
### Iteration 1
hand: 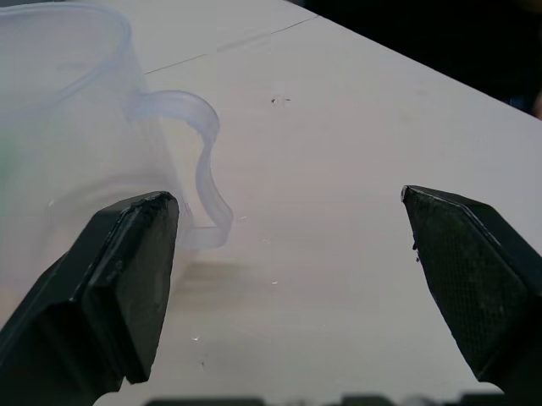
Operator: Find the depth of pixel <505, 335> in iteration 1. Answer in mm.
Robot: ~60 mm

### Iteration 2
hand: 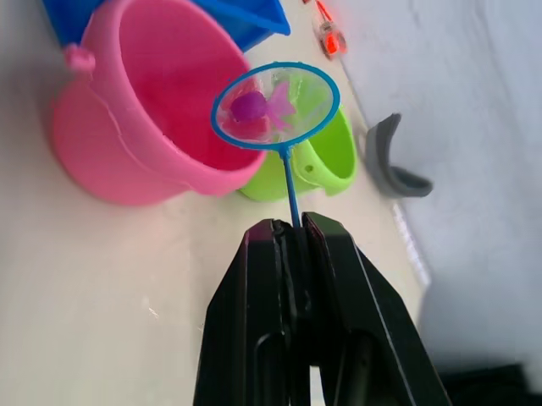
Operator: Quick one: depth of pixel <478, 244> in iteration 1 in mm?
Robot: ~66 mm
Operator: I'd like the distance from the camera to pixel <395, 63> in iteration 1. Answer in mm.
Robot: ~329 mm

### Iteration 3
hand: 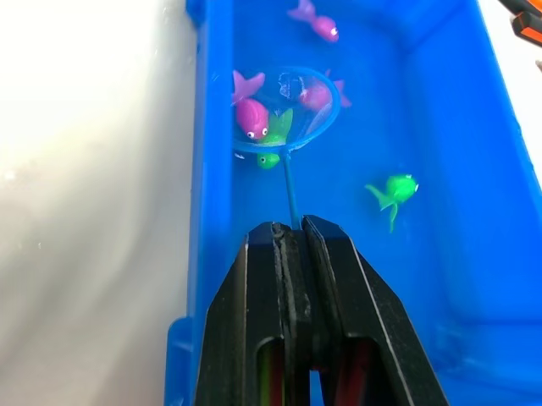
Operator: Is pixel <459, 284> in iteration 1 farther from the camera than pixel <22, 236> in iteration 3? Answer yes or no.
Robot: no

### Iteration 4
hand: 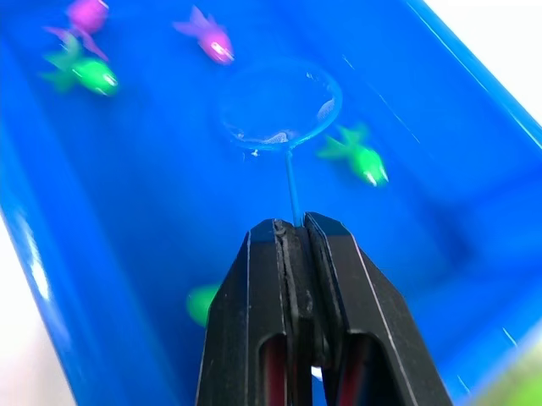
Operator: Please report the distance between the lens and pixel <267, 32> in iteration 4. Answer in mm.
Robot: ~208 mm
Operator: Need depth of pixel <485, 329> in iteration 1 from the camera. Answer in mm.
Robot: ~65 mm
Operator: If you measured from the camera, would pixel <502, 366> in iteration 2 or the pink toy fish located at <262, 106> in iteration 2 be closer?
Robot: the pink toy fish located at <262, 106> in iteration 2
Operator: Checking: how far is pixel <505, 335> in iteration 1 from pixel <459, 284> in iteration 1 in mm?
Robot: ~14 mm
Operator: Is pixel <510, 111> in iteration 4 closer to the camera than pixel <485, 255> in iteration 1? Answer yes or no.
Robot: no
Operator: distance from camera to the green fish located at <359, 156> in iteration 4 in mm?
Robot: ~176 mm
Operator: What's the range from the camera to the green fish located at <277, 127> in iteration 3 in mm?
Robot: ~179 mm
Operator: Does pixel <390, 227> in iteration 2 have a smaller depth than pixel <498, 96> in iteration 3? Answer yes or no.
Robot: no
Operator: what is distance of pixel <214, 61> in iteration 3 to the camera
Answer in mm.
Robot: ~132 mm
